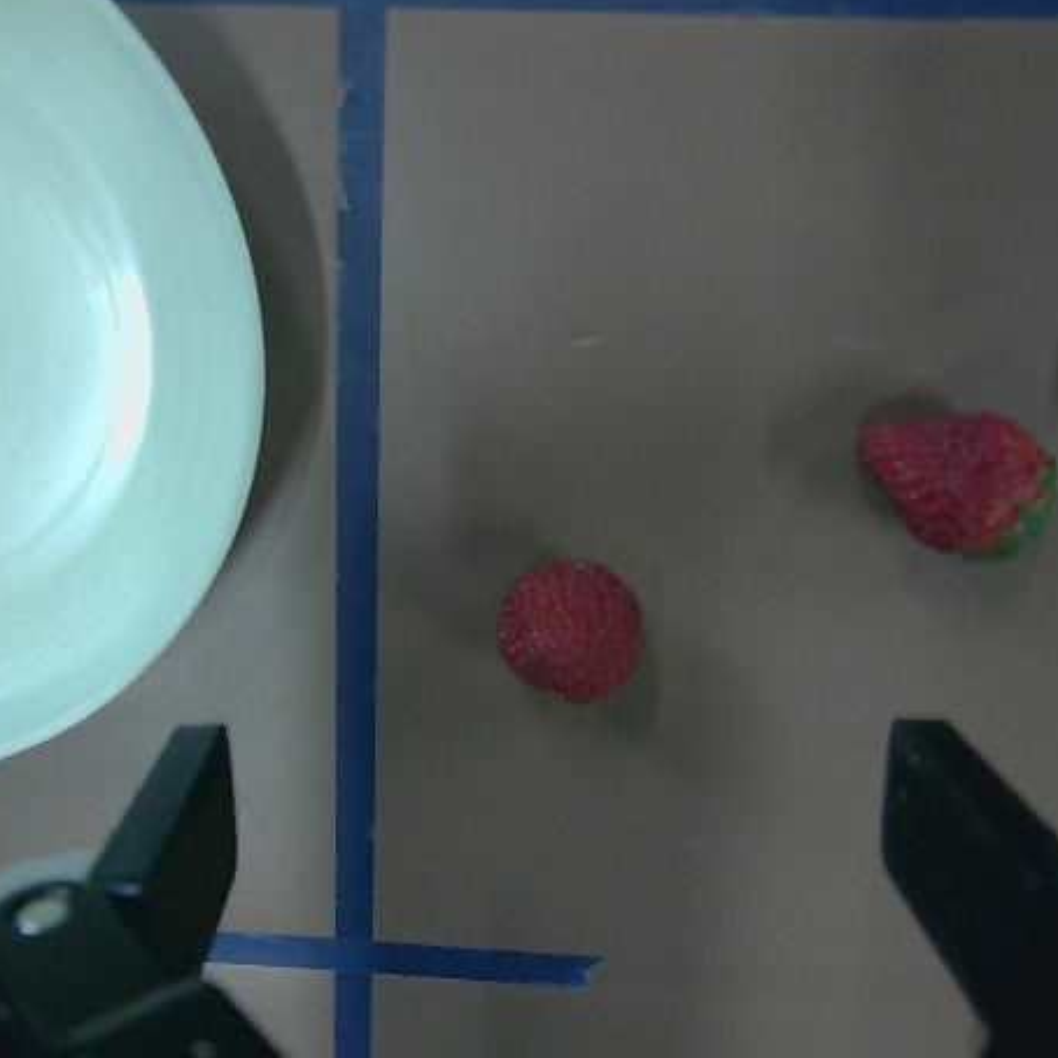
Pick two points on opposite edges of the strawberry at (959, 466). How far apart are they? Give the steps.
Physical size ~ 2.9 cm
Opposite edges: (954, 415), (968, 554)
Size in pixels = sqrt((968 - 954)**2 + (554 - 415)**2) = 140 px
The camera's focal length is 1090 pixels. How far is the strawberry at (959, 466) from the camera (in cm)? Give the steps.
Depth = focal length * physical size / size in pixels = 1090 * 2.9 / 140 = 22.6 cm
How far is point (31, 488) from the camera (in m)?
0.249
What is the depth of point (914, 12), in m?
0.219
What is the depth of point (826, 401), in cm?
24.0
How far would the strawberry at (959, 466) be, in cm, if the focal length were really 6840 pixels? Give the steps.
Depth = focal length * physical size / size in pixels = 6840 * 2.9 / 140 = 141.7 cm
